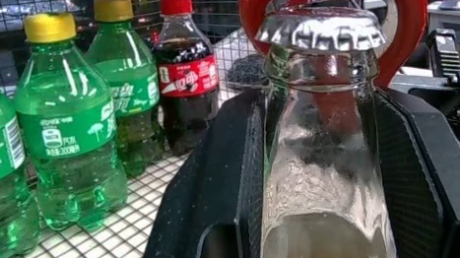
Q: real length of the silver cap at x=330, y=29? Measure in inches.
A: Around 1.1 inches, longest side.
